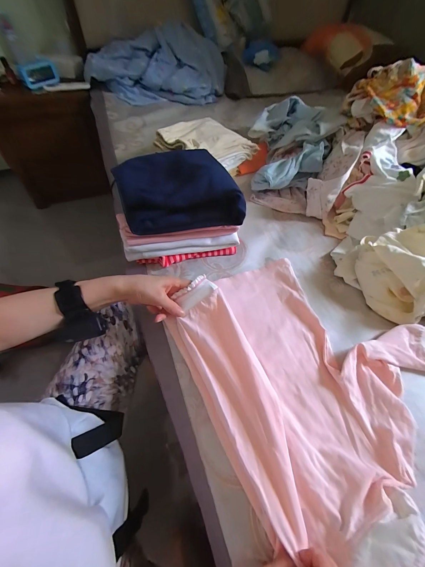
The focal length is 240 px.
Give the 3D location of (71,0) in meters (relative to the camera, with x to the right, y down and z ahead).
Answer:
(-0.543, -1.088, 0.916)

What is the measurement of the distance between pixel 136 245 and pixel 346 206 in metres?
0.535

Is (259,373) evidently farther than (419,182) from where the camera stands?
No

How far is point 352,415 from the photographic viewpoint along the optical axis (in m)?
0.367

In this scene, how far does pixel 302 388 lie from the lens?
0.387 m

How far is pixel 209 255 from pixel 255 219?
0.183 meters

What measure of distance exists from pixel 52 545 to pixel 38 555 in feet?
0.051

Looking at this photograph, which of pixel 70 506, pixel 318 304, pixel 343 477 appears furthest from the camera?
pixel 318 304

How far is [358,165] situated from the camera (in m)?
0.552

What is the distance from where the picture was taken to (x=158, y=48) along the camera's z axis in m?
0.918

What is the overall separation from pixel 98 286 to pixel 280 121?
2.495 ft

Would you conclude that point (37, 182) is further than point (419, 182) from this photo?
Yes

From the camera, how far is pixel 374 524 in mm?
279

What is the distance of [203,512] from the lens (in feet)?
1.129

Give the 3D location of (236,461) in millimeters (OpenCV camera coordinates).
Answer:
(32, 238, 318)

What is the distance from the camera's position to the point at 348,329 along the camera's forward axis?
0.463m

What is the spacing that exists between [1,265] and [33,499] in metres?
1.756

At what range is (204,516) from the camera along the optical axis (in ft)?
1.119

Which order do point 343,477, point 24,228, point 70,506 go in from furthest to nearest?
1. point 24,228
2. point 343,477
3. point 70,506

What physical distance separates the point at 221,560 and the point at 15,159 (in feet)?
5.154

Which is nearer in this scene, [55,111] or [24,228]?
[55,111]

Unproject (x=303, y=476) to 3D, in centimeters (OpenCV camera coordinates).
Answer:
(12.0, 25.6, 31.6)

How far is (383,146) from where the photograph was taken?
535mm
